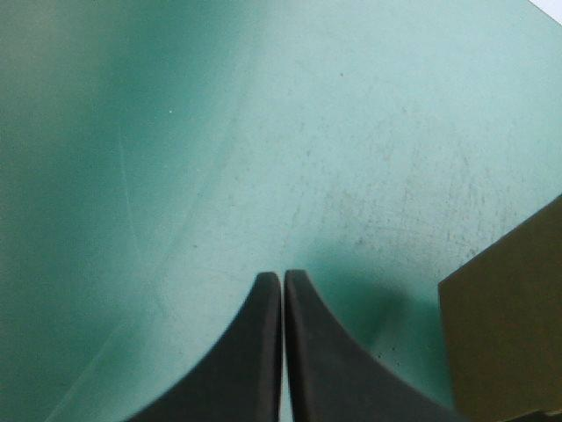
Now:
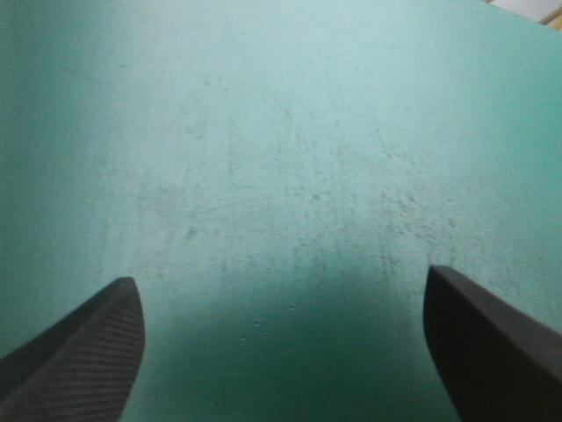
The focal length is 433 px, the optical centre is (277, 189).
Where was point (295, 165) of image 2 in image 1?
[461, 214]
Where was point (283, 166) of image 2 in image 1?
[450, 211]
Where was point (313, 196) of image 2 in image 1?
[470, 250]
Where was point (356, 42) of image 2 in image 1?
[543, 116]
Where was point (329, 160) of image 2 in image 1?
[493, 220]
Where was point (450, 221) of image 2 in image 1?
out of view
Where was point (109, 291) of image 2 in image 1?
on the gripper
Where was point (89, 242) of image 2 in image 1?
[281, 218]
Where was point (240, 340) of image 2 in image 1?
[377, 358]
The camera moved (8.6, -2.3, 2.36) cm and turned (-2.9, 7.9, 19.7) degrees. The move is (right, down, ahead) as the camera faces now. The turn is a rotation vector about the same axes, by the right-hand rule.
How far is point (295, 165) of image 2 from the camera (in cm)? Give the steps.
Same point in image 1: (461, 214)
Lens distortion: small
Corrected for the turn = (461, 214) rotated by (2.9, -7.9, -19.7) degrees = (389, 141)
Parallax in x = 389 − 295 = 94 px
Pixels from centre = 389 − 277 = 112 px
Depth = (focal length × move right − pixels from centre × move ahead) ÷ parallax = (433 × 8.6 − 112 × 2.36) ÷ 94 = (3723.8 − 264.32) ÷ 94 = 3459.48 ÷ 94 = 36.8 cm
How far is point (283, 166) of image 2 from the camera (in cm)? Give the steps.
Same point in image 1: (450, 211)
Lens distortion: small
Corrected for the turn = (450, 211) rotated by (2.9, -7.9, -19.7) degrees = (379, 142)
Parallax in x = 379 − 283 = 96 px
Pixels from centre = 379 − 277 = 102 px
Depth = (focal length × move right − pixels from centre × move ahead) ÷ parallax = (433 × 8.6 − 102 × 2.36) ÷ 96 = (3723.8 − 240.72) ÷ 96 = 3483.08 ÷ 96 = 36.3 cm
